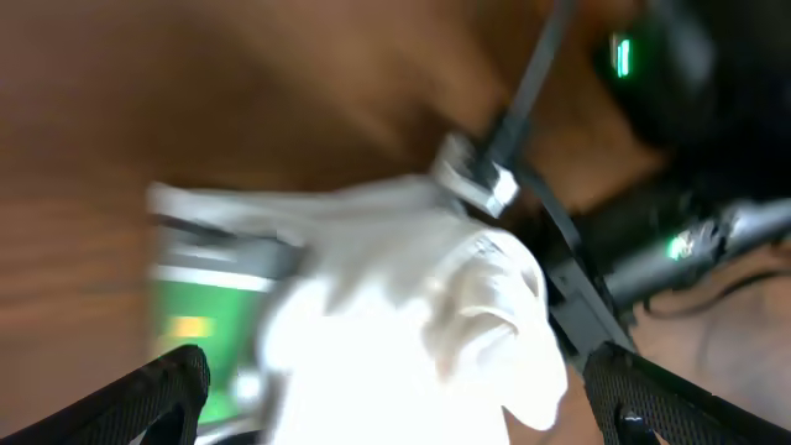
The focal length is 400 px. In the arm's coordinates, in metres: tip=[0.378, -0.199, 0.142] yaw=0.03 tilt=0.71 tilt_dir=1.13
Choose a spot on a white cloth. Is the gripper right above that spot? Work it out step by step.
White cloth: at (410, 344)
Spot straight below the gripper: (311, 323)
Offset right in the picture ≈ 0.043 m
Offset up in the picture ≈ -0.008 m
Picture right, in the arm's axes = (cos(yaw), sin(yaw)) = (cos(0.03), sin(0.03)) = (1.000, 0.030)
Picture up, in the arm's axes = (-sin(yaw), cos(yaw)) = (-0.030, 1.000)
Move = offset right · picture right + offset up · picture up = 0.043 · (1.000, 0.030) + (-0.008) · (-0.030, 1.000) = (0.043, -0.007) m
New position = tip + move = (0.378, -0.199) + (0.043, -0.007) = (0.421, -0.206) m
Length of the move = √(0.043² + (-0.007)²) = 0.044 m
Lined up (within 0.02 m)? 0.044 ≥ 0.02, so no
